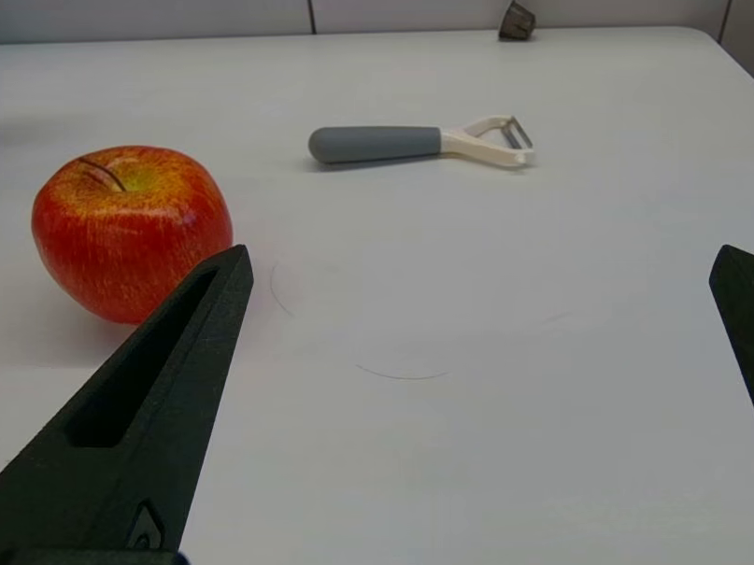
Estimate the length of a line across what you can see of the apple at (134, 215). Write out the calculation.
Physical span ≈ 8.6 cm
Opposite edges: (57, 282), (197, 162)
Apparent span = sqrt((197 - 57)^2 + (282 - 162)^2) = 184 px
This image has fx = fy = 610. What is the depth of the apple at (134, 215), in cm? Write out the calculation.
Distance from the camera = focal length * physical span / apparent span = 610 * 8.6 / 184 = 28.5 cm
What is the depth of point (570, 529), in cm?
23.2
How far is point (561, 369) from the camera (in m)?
0.29
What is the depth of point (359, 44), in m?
0.62
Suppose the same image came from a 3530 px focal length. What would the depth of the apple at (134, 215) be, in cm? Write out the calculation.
Distance from the camera = focal length * physical span / apparent span = 3530 * 8.6 / 184 = 165.0 cm
